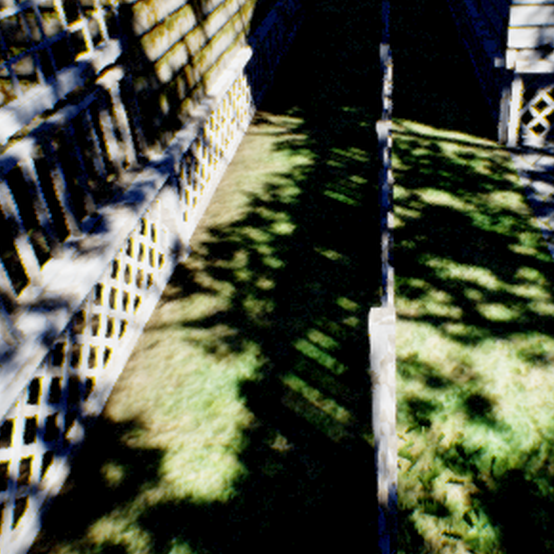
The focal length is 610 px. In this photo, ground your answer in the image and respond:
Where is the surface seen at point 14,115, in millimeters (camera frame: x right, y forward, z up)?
(-1363, 3440, 875)

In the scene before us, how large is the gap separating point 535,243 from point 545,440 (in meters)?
2.34

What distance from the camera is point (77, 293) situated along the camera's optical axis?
12.5ft

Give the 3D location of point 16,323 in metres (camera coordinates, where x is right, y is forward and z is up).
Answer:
(-1.34, 3.52, -0.23)

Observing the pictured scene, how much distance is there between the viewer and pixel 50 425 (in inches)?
176

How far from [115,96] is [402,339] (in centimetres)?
283

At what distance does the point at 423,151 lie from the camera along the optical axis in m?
7.39

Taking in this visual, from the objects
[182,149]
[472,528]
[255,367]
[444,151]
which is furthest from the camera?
[444,151]

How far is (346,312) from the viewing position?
502 centimetres

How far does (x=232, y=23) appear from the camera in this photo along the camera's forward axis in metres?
7.51

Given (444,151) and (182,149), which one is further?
(444,151)

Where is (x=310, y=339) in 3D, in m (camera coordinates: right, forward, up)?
(0.29, 4.81, -0.47)

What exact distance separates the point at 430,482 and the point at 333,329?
1.55 meters

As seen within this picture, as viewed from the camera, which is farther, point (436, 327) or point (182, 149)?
point (182, 149)

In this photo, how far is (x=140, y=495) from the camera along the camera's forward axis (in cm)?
389

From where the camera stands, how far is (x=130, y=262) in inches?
197

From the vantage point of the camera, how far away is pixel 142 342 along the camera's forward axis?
505cm

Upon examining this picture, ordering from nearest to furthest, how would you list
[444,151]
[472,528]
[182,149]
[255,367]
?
[472,528] < [255,367] < [182,149] < [444,151]

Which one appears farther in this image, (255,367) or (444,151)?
(444,151)

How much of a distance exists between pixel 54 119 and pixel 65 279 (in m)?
0.98

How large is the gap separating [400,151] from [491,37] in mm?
2047

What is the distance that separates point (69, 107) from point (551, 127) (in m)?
5.66

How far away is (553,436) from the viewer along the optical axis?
12.3ft
